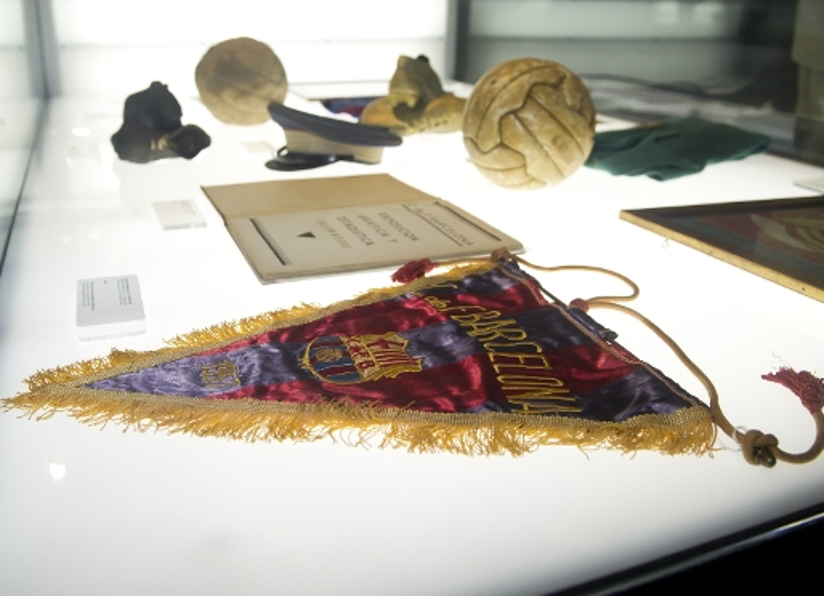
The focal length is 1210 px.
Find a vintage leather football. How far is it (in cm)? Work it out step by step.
Location: (529, 124)
Endpoints: (475, 164), (582, 84)
Apparent size = sqrt((582 - 475)**2 + (164 - 84)**2) = 134 px
Real size ~ 20.5 cm
Depth = focal length * real size / apparent size = 1210 * 20.5 / 134 = 185.1 cm
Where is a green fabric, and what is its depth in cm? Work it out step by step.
Location: (672, 148)
Endpoints: (590, 156), (768, 140)
Apparent size = sqrt((768 - 590)**2 + (156 - 140)**2) = 179 px
Real size ~ 32.6 cm
Depth = focal length * real size / apparent size = 1210 * 32.6 / 179 = 220.4 cm
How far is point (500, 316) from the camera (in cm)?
140.1
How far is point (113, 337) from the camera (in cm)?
136.0
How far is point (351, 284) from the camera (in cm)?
151.1
